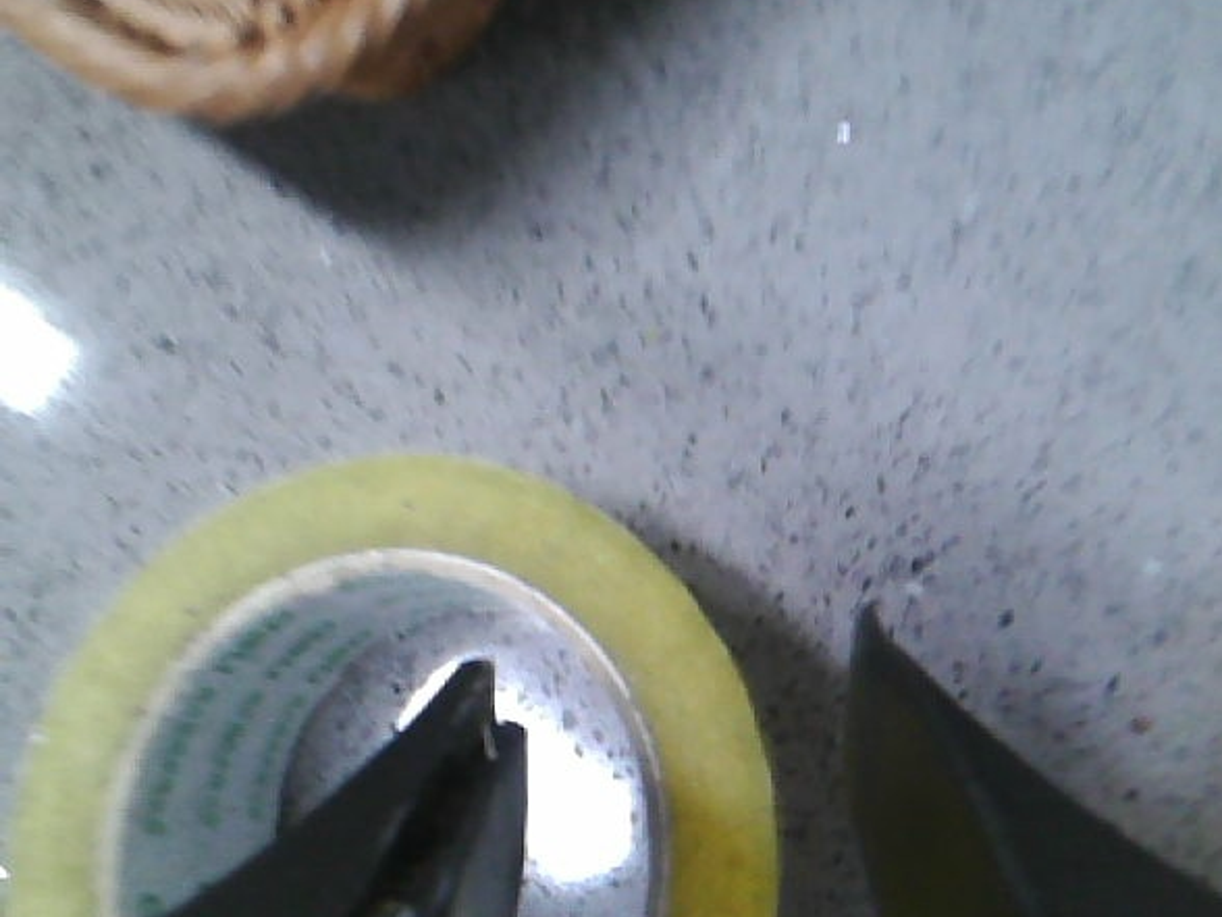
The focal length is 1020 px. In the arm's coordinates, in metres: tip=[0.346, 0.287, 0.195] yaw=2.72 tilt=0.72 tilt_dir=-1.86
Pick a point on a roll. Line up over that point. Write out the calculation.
Roll: pixel (707, 764)
Spot straight below the gripper: (707, 747)
Error right in the image ≈ 0.000 m
Error up in the image ≈ -0.002 m
Image right, in the arm's axes = (cos(yaw), sin(yaw)) = (cos(2.72), sin(2.72)) = (-0.912, 0.409)
Image up, in the arm's axes = (-sin(yaw), cos(yaw)) = (-0.409, -0.912)
Move = error right × image right + error up × image up = 0.000 × (-0.912, 0.409) + (-0.002) × (-0.409, -0.912) = (0.001, 0.002) m
New position = tip + move = (0.346, 0.287) + (0.001, 0.002) = (0.347, 0.289) m
Length of the move = √(0.001² + 0.002²) = 0.002 m
Lined up before moving (within 0.02 m)? 0.002 < 0.02, so yes
